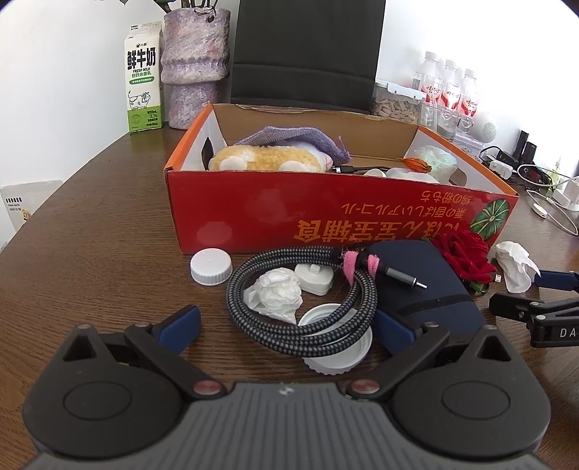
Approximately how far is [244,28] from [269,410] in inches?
19.83

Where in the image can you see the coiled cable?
[302, 296]

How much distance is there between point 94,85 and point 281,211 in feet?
2.15

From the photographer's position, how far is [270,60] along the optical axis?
1.277 ft

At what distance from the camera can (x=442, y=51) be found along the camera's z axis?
43.7 centimetres

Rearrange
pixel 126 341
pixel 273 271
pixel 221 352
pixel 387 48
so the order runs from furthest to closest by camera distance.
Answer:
pixel 387 48 → pixel 273 271 → pixel 221 352 → pixel 126 341

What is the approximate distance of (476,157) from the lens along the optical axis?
460 mm

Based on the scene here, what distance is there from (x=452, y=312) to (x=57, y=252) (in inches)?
12.51

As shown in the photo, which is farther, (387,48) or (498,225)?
(387,48)

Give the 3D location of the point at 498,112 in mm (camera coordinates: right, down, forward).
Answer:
(593, -365, 517)

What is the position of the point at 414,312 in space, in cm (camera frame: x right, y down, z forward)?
(7.3, 4.0, 14.0)

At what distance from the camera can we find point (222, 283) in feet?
0.59

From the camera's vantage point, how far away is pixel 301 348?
0.394 feet

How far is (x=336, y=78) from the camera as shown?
0.41 metres

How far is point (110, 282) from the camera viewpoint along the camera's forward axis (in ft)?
0.55

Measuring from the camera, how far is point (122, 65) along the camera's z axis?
0.43m

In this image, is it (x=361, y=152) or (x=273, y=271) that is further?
(x=361, y=152)

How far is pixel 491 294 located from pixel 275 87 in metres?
0.44
